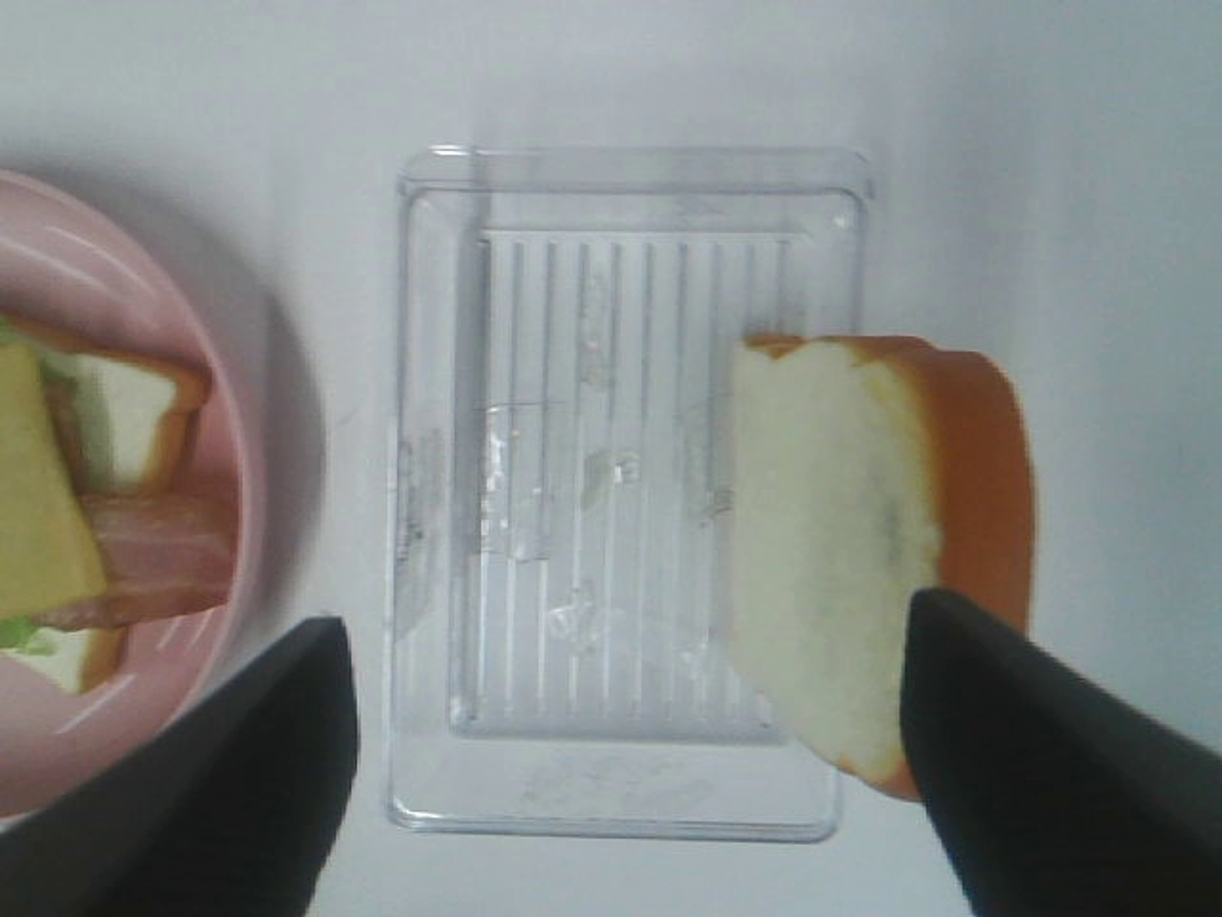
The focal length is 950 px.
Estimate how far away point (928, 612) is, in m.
0.112
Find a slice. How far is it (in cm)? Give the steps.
Pixel: (858, 556)
Opposite edges: (879, 789), (885, 336)
Size in the image = sqrt((885 - 879)**2 + (789 - 336)**2) = 453 px
Real size ~ 9.9 cm
Depth = focal length * real size / size in the image = 950 * 9.9 / 453 = 20.8 cm
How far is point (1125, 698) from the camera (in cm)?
32.1
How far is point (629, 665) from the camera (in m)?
0.326
